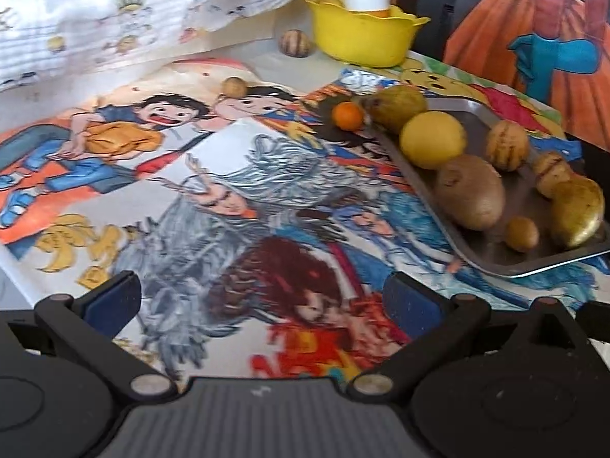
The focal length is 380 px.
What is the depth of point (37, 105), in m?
0.320
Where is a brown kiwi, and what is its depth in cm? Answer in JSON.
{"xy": [470, 191], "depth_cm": 23.6}
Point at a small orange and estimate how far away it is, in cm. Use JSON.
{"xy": [347, 116], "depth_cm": 37.8}
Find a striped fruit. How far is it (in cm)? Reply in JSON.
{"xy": [297, 42], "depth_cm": 60.1}
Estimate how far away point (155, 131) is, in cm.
34.5
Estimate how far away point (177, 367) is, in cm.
13.9
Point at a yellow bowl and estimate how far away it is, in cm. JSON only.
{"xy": [361, 34], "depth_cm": 54.7}
